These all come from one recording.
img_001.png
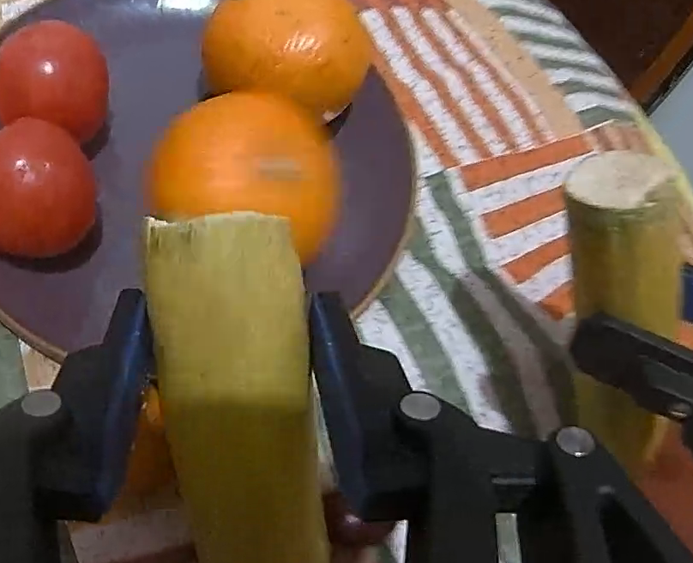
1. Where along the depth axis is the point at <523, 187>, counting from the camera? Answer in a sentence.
The depth at the point at <523, 187> is 24.7 cm.
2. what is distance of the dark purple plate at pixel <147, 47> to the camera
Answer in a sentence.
The dark purple plate at pixel <147, 47> appears at a camera distance of 20.6 cm.
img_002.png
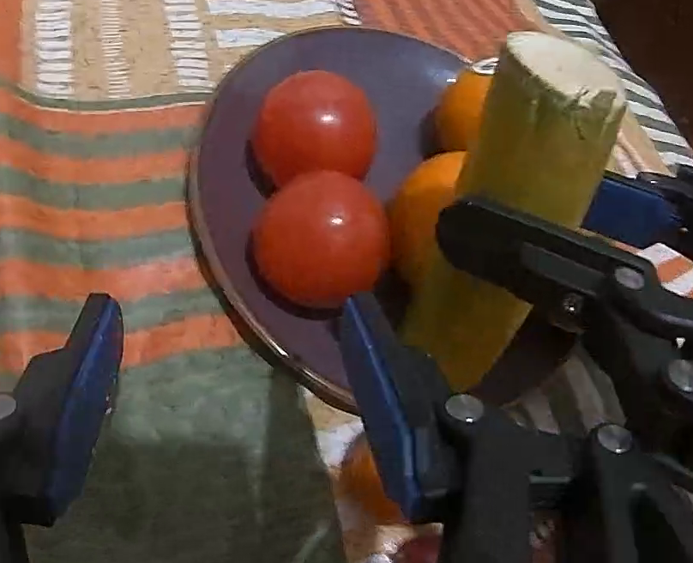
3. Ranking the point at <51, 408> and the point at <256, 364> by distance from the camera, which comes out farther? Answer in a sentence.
Ranking the point at <51, 408> and the point at <256, 364> by depth, the farther comes out as the point at <256, 364>.
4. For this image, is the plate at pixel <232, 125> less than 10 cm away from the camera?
nope
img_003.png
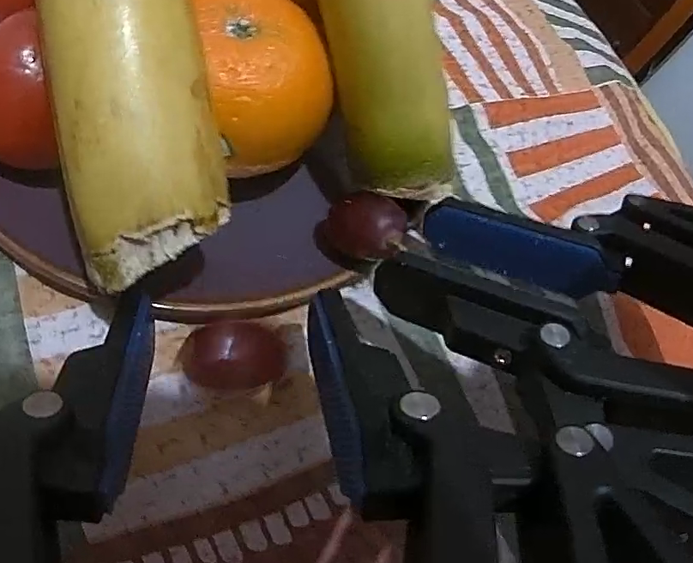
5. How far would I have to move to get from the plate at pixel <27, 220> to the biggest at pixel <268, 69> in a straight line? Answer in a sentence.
The distance from the plate at pixel <27, 220> to the biggest at pixel <268, 69> is 7.8 cm.
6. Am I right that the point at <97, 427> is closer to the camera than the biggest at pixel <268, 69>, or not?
yep
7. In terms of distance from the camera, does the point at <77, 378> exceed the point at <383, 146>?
nope
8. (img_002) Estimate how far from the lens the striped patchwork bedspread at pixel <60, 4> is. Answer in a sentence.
Looking through the camera, the striped patchwork bedspread at pixel <60, 4> is about 19.8 cm away.
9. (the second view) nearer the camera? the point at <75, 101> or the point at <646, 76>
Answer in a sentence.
Of the point at <75, 101> and the point at <646, 76>, the camera is closer to the point at <75, 101>.
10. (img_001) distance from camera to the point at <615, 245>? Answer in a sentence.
The depth at the point at <615, 245> is 12.2 cm.
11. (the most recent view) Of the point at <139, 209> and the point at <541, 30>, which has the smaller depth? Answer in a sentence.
Between the point at <139, 209> and the point at <541, 30>, the one more in the foreground is the point at <139, 209>.
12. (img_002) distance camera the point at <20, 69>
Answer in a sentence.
Relative to the camera, the point at <20, 69> sits at a depth of 17.4 cm.
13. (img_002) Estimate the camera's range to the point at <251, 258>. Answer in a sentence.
The camera is separated from the point at <251, 258> by 18.4 cm.
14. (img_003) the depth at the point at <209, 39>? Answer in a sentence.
The camera sees the point at <209, 39> at a depth of 12.3 cm.
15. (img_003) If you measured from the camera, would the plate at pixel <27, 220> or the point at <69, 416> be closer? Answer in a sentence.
Between the point at <69, 416> and the plate at pixel <27, 220>, the nearer to the camera turns out to be the point at <69, 416>.
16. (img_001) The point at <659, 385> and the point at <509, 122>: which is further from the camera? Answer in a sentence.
For the point at <659, 385> versus the point at <509, 122>, the deeper object is the point at <509, 122>.
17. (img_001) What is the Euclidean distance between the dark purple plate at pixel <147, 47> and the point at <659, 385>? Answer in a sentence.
Between the dark purple plate at pixel <147, 47> and the point at <659, 385>, the distance is 23.3 cm.
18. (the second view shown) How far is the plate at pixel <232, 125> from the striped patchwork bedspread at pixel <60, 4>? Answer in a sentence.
The distance from the plate at pixel <232, 125> to the striped patchwork bedspread at pixel <60, 4> is 11.2 cm.
